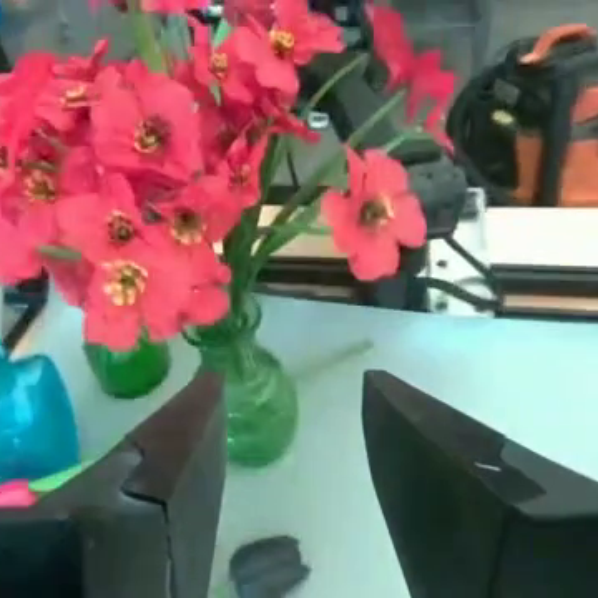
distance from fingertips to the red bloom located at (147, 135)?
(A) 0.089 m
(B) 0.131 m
A

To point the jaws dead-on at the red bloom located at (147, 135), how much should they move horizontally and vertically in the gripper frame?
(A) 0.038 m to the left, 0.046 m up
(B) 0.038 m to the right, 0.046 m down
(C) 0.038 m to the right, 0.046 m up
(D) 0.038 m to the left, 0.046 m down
A

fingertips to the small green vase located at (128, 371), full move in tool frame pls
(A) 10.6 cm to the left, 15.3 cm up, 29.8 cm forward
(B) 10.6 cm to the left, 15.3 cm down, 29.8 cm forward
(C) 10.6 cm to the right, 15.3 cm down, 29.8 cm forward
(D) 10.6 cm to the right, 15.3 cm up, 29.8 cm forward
B

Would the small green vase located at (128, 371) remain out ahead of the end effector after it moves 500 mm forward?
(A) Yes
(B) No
B

